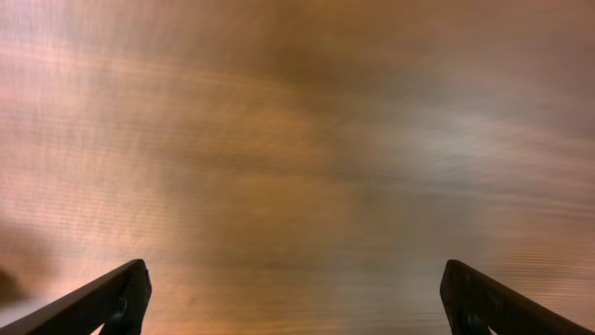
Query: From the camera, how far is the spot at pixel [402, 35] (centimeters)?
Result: 13.2 cm
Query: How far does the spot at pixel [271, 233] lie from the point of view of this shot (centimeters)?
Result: 14.9 cm
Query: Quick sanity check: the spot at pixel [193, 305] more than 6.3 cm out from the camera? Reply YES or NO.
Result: YES
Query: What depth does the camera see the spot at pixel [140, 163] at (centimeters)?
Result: 12.3 cm
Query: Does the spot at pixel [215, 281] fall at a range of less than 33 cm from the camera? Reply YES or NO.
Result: YES
